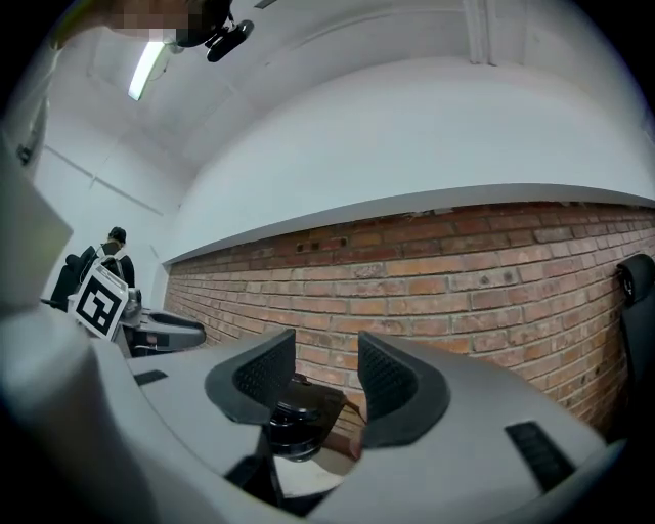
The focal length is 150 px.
Q1. How far away does point (218, 165) sit from the point where this was shot (millimeters)?
A1. About 1295 millimeters from the camera.

Q2. Report the point-to-point distance between point (436, 279) and point (388, 200). Report lengths in millimeters.
A2. approx 269 millimeters

Q3. I'm trying to tell which is farther from the camera, point (270, 278) or point (388, 200).
A3. Point (270, 278) is the farther one.

Q4. how far away is point (453, 325) from the camera in this shot
Report lengths in millimeters.
A4. Approximately 334 millimeters.

